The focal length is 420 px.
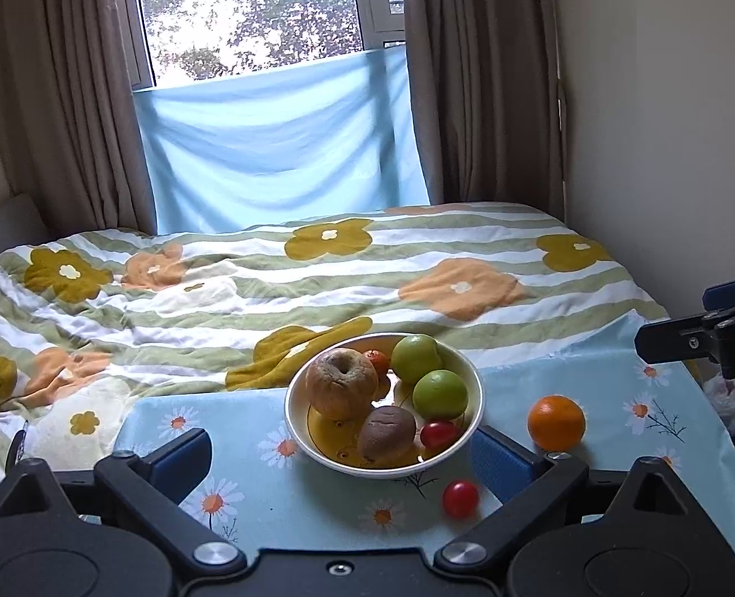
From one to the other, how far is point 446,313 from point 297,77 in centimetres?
114.2

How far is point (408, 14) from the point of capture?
4.007 feet

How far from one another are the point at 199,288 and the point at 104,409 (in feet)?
1.558

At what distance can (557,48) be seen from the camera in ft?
3.993

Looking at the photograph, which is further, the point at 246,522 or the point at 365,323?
the point at 365,323

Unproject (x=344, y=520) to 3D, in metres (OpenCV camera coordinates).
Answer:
(-0.018, 0.189, 0.324)

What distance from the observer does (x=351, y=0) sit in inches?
52.85

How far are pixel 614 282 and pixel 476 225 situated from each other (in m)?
0.484

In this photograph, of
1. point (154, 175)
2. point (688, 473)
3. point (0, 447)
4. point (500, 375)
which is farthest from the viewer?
point (154, 175)

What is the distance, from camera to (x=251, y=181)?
1.620 meters

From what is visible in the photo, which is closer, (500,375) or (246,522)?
(246,522)

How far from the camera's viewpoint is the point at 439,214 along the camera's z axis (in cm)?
131.3

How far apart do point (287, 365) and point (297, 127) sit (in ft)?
3.666

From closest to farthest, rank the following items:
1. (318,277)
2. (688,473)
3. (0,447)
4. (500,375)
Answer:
(688,473)
(500,375)
(0,447)
(318,277)

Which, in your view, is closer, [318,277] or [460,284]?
[460,284]

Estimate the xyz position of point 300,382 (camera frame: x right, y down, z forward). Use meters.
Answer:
(-0.072, 0.090, 0.440)

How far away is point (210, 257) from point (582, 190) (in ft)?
4.199

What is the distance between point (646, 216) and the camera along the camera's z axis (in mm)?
999

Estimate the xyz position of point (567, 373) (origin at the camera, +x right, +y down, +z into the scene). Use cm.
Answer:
(23.6, 8.3, 44.9)

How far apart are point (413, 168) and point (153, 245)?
105.8cm

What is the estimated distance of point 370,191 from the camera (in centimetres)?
169.0

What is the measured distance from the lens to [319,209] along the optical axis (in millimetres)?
1688

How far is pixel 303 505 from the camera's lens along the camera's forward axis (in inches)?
13.40
